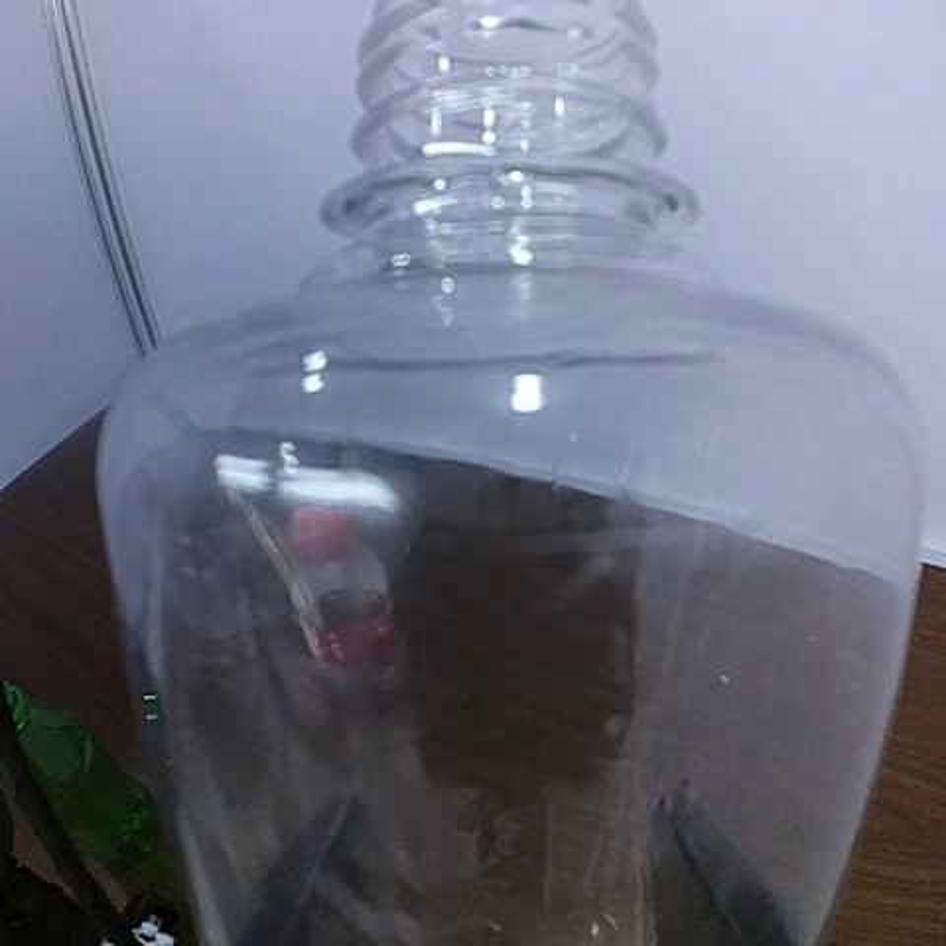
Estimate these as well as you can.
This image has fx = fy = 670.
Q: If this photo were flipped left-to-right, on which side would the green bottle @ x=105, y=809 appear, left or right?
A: right
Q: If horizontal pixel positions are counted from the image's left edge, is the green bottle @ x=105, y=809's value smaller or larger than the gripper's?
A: smaller
